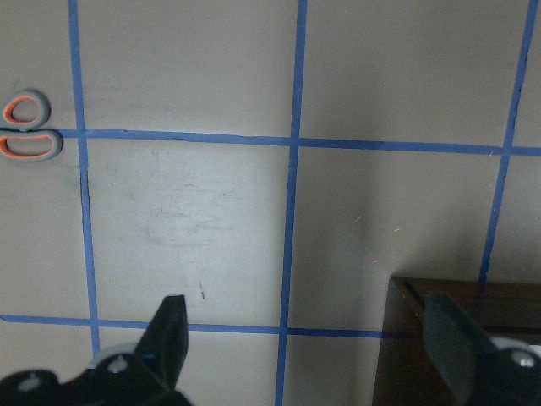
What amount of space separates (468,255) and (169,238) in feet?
1.166

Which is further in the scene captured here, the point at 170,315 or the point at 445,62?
the point at 445,62

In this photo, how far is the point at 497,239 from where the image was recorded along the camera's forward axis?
0.466 meters

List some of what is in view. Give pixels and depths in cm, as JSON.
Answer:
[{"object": "scissors", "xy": [25, 128], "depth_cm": 43.1}]

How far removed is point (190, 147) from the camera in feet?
1.453

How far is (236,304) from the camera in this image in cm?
48.5

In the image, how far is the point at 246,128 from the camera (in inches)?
17.26

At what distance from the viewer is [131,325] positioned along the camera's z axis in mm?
491

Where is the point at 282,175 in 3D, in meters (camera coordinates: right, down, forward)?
(0.006, -0.030, 0.450)

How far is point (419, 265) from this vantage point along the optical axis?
0.473m

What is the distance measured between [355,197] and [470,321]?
341mm

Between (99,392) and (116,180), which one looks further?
(116,180)

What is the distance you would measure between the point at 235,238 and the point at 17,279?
0.271m

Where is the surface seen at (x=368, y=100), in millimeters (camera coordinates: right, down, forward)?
(99, -111, 431)

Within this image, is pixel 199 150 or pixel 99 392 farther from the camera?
pixel 199 150

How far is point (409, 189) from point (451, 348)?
352mm

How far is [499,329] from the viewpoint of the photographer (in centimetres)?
35.8

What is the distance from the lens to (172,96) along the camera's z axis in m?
0.431
